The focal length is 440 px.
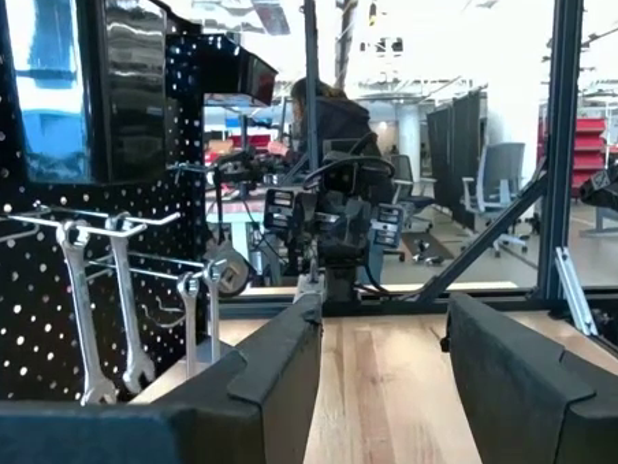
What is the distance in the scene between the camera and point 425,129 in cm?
449.6

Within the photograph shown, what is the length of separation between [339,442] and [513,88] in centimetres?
431.3

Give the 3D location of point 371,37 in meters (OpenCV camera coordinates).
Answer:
(0.622, -1.914, 4.336)

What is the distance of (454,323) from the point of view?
3.79 inches

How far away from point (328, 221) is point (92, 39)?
1.163 feet

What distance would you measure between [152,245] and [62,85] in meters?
0.20

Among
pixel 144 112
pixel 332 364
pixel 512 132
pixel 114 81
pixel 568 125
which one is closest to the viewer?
pixel 114 81

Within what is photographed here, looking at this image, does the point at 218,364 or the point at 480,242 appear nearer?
the point at 218,364

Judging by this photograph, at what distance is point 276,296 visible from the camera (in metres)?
0.83

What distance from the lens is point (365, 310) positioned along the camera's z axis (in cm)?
75.1

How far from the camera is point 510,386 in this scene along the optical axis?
0.07 meters

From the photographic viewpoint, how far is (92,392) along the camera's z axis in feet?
1.07

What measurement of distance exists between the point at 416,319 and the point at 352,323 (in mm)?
106

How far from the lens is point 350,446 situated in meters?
0.41

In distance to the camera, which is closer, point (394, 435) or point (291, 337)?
point (291, 337)

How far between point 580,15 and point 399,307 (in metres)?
0.54

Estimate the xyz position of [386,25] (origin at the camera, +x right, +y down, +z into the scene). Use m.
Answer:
(0.759, -2.009, 4.265)

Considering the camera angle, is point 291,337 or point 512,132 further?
point 512,132

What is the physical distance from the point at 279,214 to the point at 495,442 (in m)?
0.54

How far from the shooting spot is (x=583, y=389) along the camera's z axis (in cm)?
5.8

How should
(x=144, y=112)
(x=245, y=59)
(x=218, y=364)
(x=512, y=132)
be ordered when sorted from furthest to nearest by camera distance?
(x=512, y=132), (x=245, y=59), (x=144, y=112), (x=218, y=364)

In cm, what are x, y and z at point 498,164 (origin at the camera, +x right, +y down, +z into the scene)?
(171.1, -60.5, 385.2)

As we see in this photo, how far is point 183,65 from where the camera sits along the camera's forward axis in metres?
0.49
